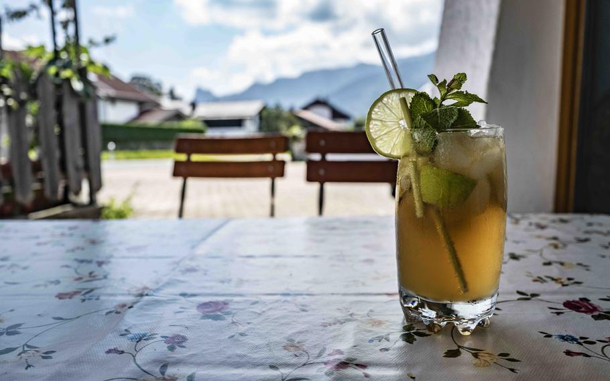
The photo places the point at (499, 212) at a depth of 411 mm.
In camera coordinates, the tall drinking glass has a depth of 397 mm.
The mint sprig has a depth from the camera of 397 mm.
A string stretched from the lime wedge near (389, 125) to the glass straw near (413, 155) would measure 48 mm.
The scene depth at the lime wedge near (389, 125) is 446 mm.
The camera sees the glass straw near (413, 155) at a depth of 407 mm.
